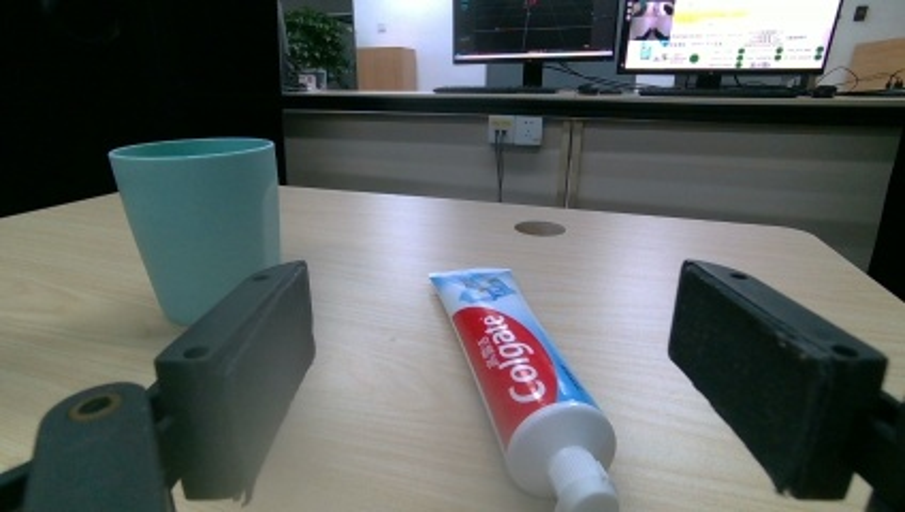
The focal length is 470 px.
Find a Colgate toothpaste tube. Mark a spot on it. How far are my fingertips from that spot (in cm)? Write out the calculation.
Where the fingertips would meet: at (488, 282), depth ≈ 11.2 cm
Colgate toothpaste tube: at (551, 423), depth ≈ 14.8 cm
Ahead = object depth - fingertip depth = 14.8 - 11.2 = 3.6 cm
Right of the fingertips ≈ 2.3 cm
Down from the fingertips ≈ 4.7 cm
Straight-line distance = sqrt(ahead^2 + right^2 + down^2) = sqrt(3.6^2 + 2.3^2 + 4.7^2) = 6.4 cm
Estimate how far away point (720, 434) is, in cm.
19.0
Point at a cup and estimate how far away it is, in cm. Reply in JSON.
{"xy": [197, 184], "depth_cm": 23.6}
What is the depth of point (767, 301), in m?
0.077
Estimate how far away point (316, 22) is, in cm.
265.4
